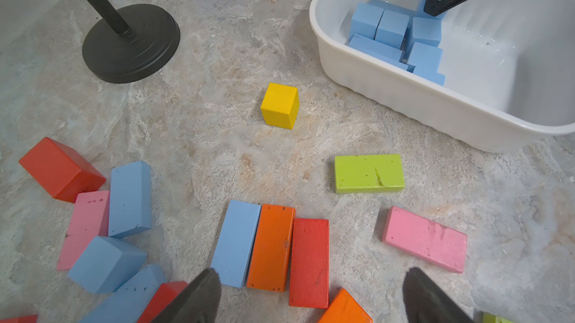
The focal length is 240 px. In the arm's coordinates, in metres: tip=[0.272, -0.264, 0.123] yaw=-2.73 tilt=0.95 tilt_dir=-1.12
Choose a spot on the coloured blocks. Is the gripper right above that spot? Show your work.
Coloured blocks: pixel (310, 259)
Spot straight below the gripper: (320, 273)
Error right in the image: about -0.007 m
Error up in the image: about 0.009 m
Image right, in the arm's axes = (cos(yaw), sin(yaw)) = (cos(-2.73), sin(-2.73)) = (-0.916, -0.400)
Image up, in the arm's axes = (-sin(yaw), cos(yaw)) = (0.400, -0.916)
Move = error right * image right + error up * image up = -0.007 * (-0.916, -0.400) + 0.009 * (0.400, -0.916) = (0.010, -0.005) m
Target = tip + move = (0.272, -0.264) + (0.010, -0.005) = (0.282, -0.269) m
Distance to move = sqrt(0.010^2 + (-0.005)^2) = 0.011 m
Lined up (within 0.02 m)? 0.011 < 0.02, so yes
